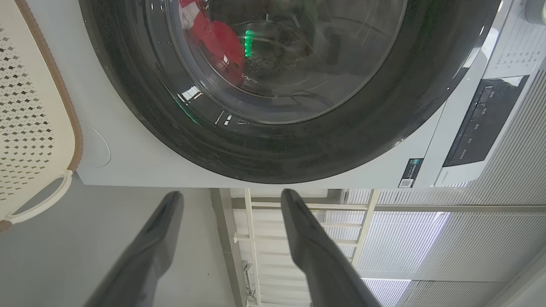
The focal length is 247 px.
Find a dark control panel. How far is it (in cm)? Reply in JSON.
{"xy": [486, 122], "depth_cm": 34.8}
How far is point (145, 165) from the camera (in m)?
0.476
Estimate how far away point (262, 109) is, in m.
0.408
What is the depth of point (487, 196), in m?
1.485
